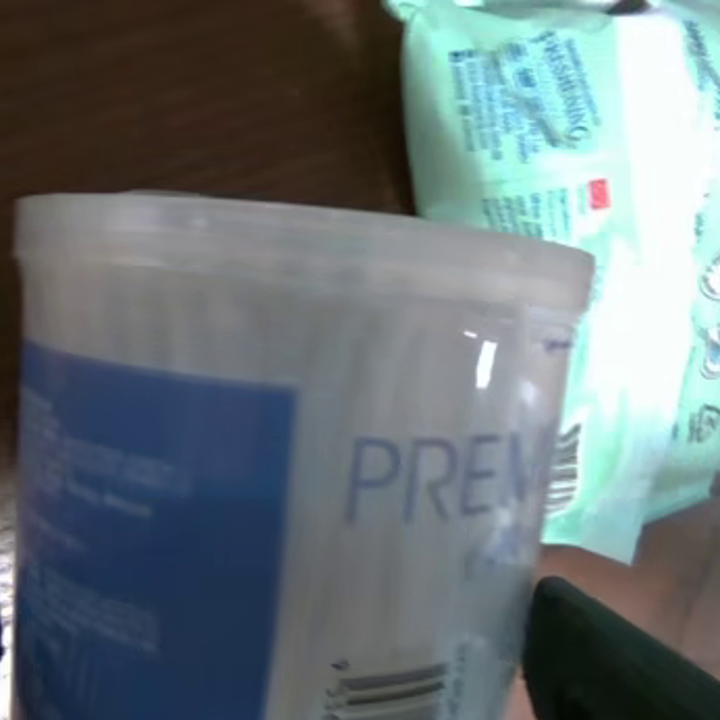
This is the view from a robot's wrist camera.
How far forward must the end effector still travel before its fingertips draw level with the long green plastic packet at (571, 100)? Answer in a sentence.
The remaining forward travel before the fingers are even with the long green plastic packet at (571, 100) is 5.4cm.
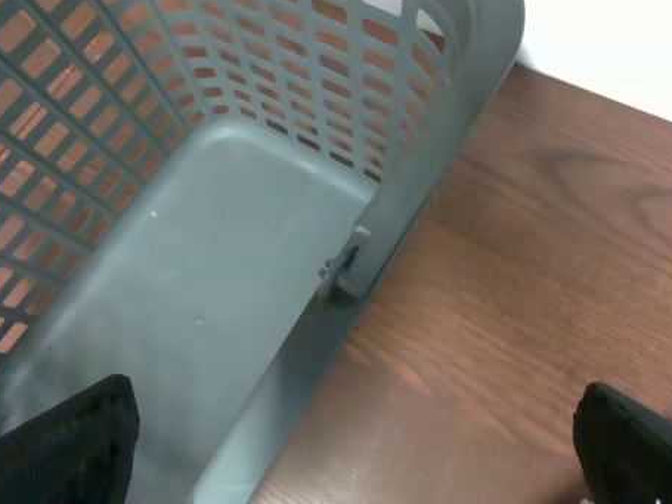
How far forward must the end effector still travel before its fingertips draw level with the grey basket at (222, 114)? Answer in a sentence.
The remaining forward travel before the fingers are even with the grey basket at (222, 114) is 38.9cm.
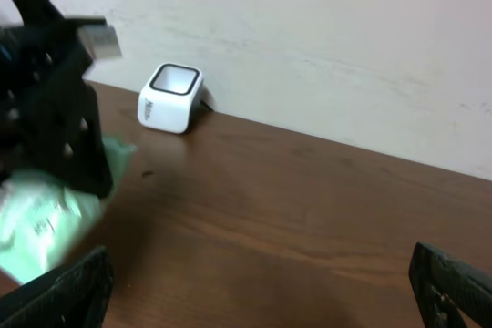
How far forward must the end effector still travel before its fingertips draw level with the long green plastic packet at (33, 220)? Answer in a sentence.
The remaining forward travel before the fingers are even with the long green plastic packet at (33, 220) is 6.9cm.
